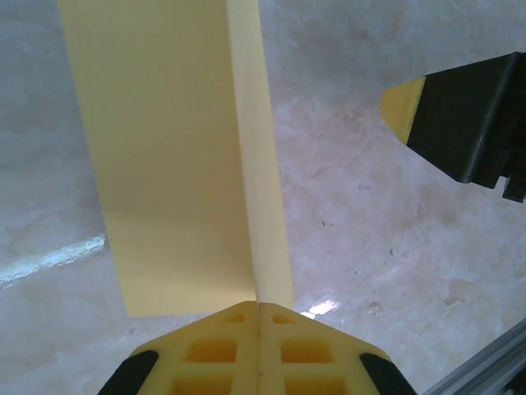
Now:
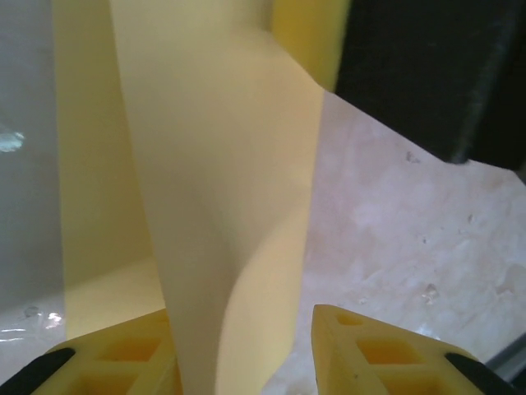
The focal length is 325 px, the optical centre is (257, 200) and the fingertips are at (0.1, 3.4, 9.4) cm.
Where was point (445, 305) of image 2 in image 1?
[394, 317]
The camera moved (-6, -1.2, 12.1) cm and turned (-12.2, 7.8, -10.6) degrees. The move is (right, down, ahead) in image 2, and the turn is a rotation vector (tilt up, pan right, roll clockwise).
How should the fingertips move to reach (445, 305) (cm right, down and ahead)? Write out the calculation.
In image 1: (394, 317)
Lens distortion: small
With the camera's turn undone = (394, 317) rotated by (12.2, -7.8, 10.6) degrees = (323, 257)
Disparity in x = 323 − 445 = -122 px
Pixels from centre = 323 − 257 = 66 px
Depth = (focal length × move right − pixels from centre × move ahead) / disparity = (325 × (-6) − 66 × 12.1) / (-122) = (-1950 − 798.6) / (-122) = -2748.6 / (-122) = 22.5 cm
Right of the camera ≈ 13.2 cm
Down from the camera ≈ 7.4 cm
Offset = (right, down, depth) − fingertips = (13.2, 7.4, 22.5) − (0.1, 3.4, 9.4) = (13.1, 4.0, 13.1) cm
Between the fingers? no
